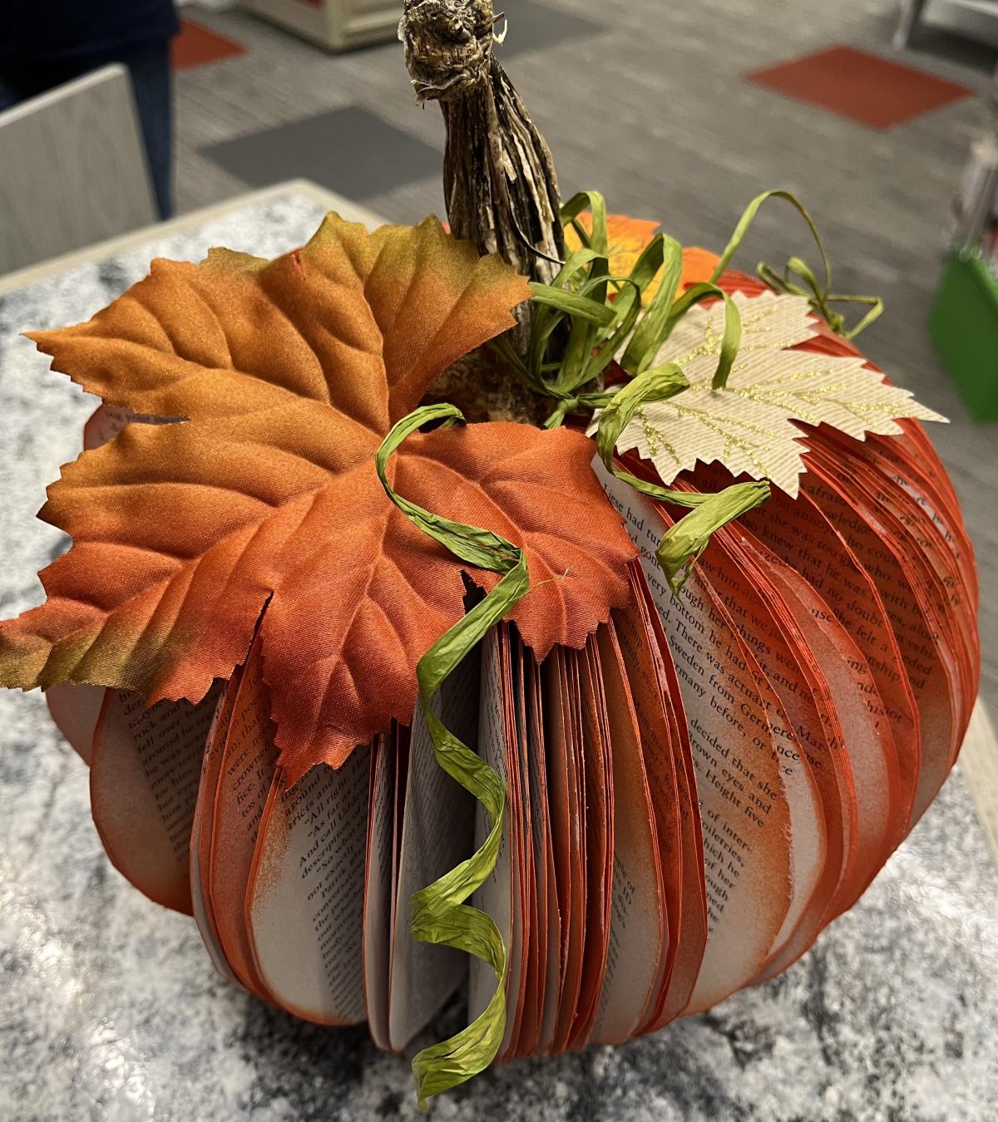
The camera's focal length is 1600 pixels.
[request] Where along the depth axis is the artificial orange maple leaf at (634, 246), counting from the camera? I need it in inches.
[reply] 16
